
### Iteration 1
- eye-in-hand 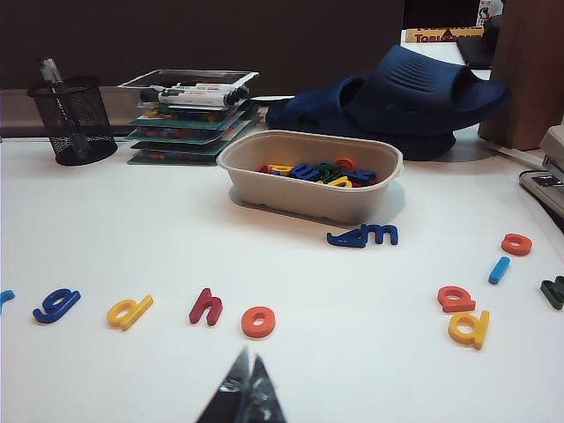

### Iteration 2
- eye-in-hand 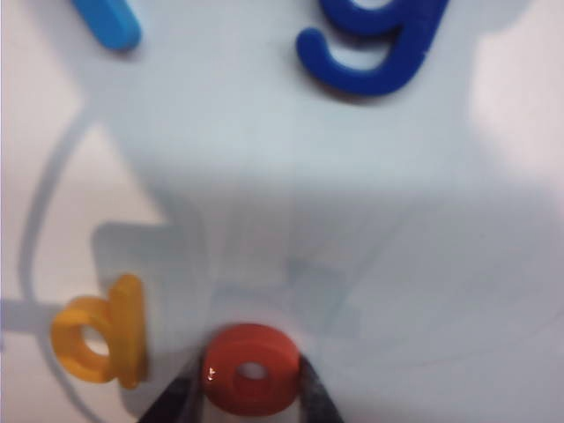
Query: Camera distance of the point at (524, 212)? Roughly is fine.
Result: 8 centimetres, roughly.
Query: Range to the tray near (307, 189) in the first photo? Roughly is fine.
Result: It's 37 centimetres away.
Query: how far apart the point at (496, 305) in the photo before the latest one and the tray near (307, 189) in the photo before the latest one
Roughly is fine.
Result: That's roughly 18 centimetres.
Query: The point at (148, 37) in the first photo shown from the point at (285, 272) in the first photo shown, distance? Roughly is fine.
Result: Straight line: 53 centimetres.
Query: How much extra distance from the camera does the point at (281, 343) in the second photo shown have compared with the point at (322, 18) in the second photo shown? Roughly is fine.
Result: The point at (281, 343) in the second photo shown is farther by 2 centimetres.
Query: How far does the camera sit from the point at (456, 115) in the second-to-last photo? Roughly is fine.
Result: Around 45 centimetres.
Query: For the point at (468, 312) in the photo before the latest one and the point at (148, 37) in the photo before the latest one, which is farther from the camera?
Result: Probably the point at (148, 37) in the photo before the latest one.
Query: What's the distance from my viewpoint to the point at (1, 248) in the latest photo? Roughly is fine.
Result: The depth is 10 centimetres.
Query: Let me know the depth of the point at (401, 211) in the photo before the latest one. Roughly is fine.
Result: 41 centimetres or so.
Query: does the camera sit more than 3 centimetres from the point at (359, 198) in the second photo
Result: Yes
